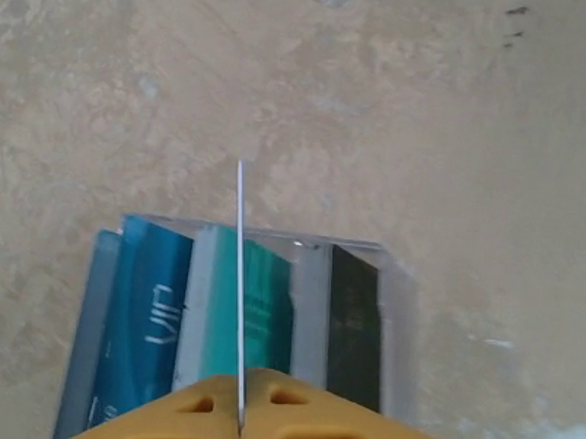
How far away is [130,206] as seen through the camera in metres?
0.28

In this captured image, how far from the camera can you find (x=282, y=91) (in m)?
0.30

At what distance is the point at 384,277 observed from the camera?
264mm

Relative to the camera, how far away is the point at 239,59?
1.030 feet

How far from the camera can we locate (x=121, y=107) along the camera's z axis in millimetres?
304

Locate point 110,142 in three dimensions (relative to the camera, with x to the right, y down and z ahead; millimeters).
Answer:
(-98, -42, 296)

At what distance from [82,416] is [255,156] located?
15.6 cm

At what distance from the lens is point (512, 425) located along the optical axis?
24.0cm

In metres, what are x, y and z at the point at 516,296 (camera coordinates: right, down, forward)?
(0.097, 0.033, 0.260)

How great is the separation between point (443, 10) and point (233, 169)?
150 mm

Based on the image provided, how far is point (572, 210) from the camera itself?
0.27 meters

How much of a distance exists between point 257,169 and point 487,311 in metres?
0.12

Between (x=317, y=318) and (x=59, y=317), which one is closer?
(x=317, y=318)

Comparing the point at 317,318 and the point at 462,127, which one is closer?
the point at 317,318

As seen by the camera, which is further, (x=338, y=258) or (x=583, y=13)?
(x=583, y=13)

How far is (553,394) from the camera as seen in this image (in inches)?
9.62

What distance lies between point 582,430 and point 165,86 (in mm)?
251

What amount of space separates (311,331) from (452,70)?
17.5cm

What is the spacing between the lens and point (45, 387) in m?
0.25

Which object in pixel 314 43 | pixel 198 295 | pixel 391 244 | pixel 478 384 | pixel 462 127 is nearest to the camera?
pixel 198 295

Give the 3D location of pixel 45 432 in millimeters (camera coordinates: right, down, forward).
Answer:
(-107, 93, 241)

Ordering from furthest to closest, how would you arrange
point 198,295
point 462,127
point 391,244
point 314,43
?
point 314,43 → point 462,127 → point 391,244 → point 198,295

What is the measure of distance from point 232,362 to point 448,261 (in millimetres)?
120
